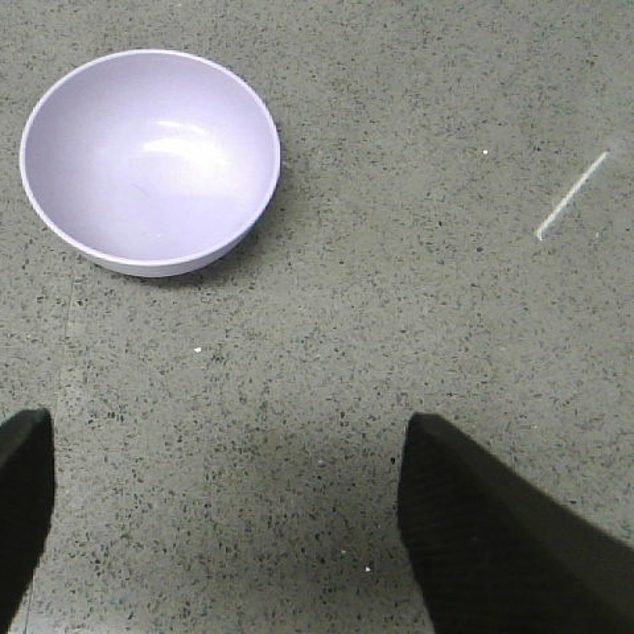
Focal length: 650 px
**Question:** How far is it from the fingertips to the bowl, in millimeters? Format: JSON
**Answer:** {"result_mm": 296}

